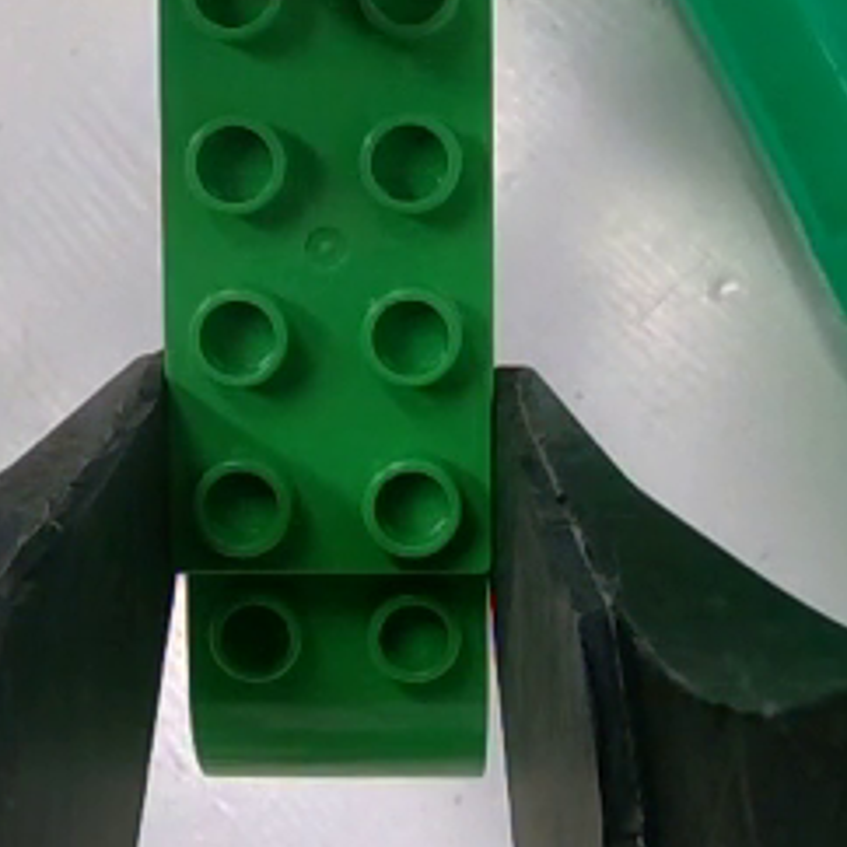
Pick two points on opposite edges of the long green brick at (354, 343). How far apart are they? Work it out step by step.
Actual size ≈ 2.9 cm
Edges: (166, 343), (491, 343)
Size in pixels = 491 - 166 = 325 px
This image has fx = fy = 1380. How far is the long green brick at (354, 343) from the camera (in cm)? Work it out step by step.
Depth = focal length * actual size / size in pixels = 1380 * 2.9 / 325 = 12.3 cm
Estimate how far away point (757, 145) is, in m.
0.280
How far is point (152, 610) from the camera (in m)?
0.125
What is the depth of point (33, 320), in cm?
33.7
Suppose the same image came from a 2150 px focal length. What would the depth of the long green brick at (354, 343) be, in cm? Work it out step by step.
Depth = focal length * actual size / size in pixels = 2150 * 2.9 / 325 = 19.2 cm
